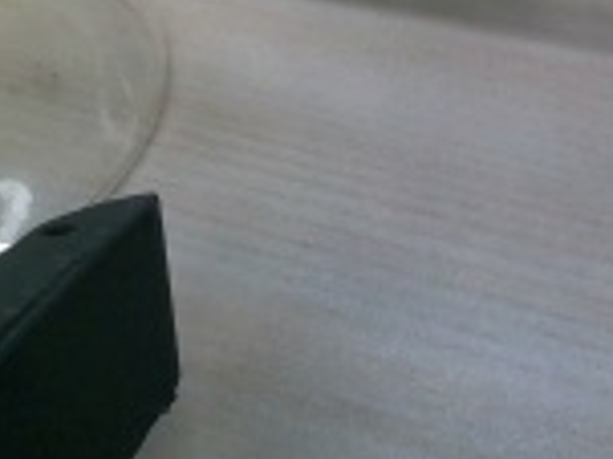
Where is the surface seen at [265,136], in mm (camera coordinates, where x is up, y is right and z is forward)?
(14, -5, 134)

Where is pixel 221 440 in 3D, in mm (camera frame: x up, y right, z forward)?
(-25, -10, 113)

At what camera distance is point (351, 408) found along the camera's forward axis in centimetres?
11.2

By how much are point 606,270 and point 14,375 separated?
7.4 centimetres

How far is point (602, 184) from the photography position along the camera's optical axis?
119mm

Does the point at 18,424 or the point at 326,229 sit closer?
the point at 18,424

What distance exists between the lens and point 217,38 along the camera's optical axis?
14.4 centimetres

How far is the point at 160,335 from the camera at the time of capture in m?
0.09

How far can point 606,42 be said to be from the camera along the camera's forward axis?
131 mm

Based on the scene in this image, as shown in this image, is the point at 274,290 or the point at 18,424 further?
the point at 274,290

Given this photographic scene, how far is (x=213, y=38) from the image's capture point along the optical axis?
0.14 metres

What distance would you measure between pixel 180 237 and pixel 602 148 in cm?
6.1

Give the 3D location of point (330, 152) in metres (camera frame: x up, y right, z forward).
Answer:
(0.011, 0.004, 0.130)

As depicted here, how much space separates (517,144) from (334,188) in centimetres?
2.7

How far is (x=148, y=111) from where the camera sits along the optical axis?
0.14 metres

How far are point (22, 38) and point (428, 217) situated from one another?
73mm

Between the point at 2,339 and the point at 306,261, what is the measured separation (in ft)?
0.19

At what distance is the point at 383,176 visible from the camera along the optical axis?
0.13 metres

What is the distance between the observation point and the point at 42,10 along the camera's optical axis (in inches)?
6.02

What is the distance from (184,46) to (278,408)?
61 millimetres
